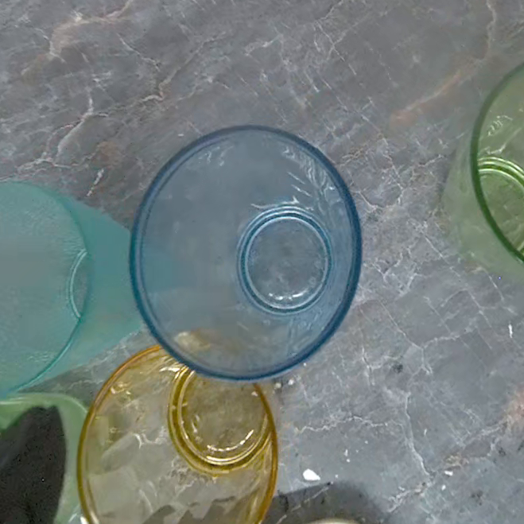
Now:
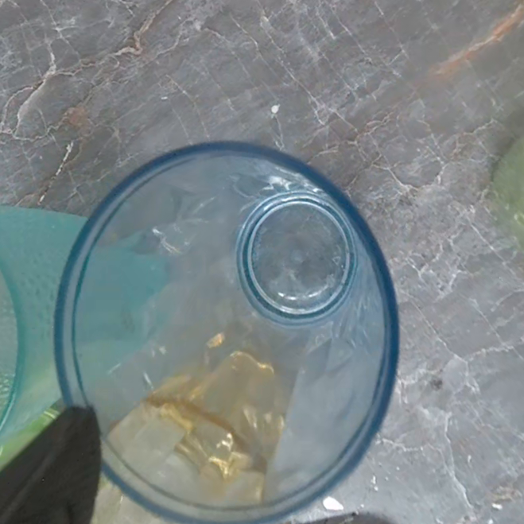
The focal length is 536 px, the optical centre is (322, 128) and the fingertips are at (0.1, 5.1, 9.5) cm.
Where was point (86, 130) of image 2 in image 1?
[114, 160]
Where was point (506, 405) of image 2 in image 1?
[455, 384]
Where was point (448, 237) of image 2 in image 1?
[407, 246]
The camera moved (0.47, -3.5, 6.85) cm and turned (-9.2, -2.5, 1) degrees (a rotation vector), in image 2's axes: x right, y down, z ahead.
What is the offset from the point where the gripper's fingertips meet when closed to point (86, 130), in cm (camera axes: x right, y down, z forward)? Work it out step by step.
Match in image 1: (114, 160)
Lens distortion: small
Corrected for the turn = (114, 160) rotated by (9.2, 2.5, -1) degrees = (140, 77)
Shift in x = 140 - 86 = 54 px
Pixels from centre = 140 - 322 = -182 px
Depth = (focal length * move right - pixels from centre * move ahead) / shift = (536 * 0.47 - (-182) * 6.85) / 54 = (251.92 - (-1246.7)) / 54 = 1498.62 / 54 = 27.8 cm
Right of the camera = (x - centre x) * depth / focal length = (86 - 322) * 27.8 / 536 = -12.2 cm
Down from the camera = (y - centre y) * depth / focal length = (130 - 128) * 27.8 / 536 = 0.1 cm
Offset = (right, down, depth) - fingertips = (-12.2, 0.1, 27.8) - (0.1, 5.1, 9.5) = (-12.3, -5.0, 18.3) cm
Between the fingers? no
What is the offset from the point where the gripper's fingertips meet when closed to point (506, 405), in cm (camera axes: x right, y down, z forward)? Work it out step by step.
Match in image 1: (455, 384)
Lens distortion: small
Corrected for the turn = (455, 384) rotated by (9.2, 2.5, -1) degrees = (475, 285)
Shift in y = 285 - 405 = -120 px
Pixels from centre = 285 - 128 = 157 px
Depth = (focal length * move down - pixels from centre * move ahead) / shift = (536 * (-3.5) - 157 * 6.85) / (-120) = (-1876 - 1075.45) / (-120) = -2951.45 / (-120) = 24.6 cm
Right of the camera ~ 8.6 cm
Down from the camera ~ 11.9 cm
Offset = (right, down, depth) - fingertips = (8.6, 11.9, 24.6) - (0.1, 5.1, 9.5) = (8.5, 6.8, 15.1) cm
Between the fingers? no
